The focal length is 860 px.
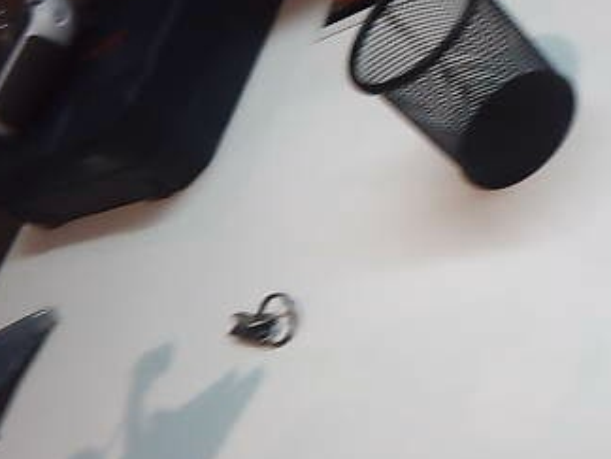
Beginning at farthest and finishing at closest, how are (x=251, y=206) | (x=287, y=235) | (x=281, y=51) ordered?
(x=281, y=51)
(x=251, y=206)
(x=287, y=235)

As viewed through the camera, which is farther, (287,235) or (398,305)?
(287,235)

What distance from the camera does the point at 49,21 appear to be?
2.988ft

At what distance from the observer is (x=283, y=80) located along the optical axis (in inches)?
30.81

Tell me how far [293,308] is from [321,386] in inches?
3.11

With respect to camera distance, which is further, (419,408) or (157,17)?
(157,17)

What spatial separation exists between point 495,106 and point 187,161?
39.4 cm

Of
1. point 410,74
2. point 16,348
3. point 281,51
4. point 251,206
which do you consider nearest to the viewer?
point 410,74

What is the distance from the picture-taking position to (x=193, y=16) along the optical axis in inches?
31.85

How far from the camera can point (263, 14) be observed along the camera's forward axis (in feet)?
2.838

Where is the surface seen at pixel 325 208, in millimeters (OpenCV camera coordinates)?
(14, -15, 613)

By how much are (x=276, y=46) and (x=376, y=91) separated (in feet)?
1.341

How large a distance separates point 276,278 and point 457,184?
0.160 m

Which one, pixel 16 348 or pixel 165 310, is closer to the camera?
pixel 16 348

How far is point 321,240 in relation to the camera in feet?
1.948

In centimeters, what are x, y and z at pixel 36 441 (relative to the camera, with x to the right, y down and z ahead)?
(-22.7, 18.1, 75.9)

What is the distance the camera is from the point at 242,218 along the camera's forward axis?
0.700 metres

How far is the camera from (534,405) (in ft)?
1.256

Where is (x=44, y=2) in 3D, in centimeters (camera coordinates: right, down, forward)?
(-26.0, -22.7, 92.1)

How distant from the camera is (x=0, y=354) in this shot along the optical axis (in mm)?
479

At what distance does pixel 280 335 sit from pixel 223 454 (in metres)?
0.083

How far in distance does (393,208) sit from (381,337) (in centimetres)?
9.7

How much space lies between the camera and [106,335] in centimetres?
76.7
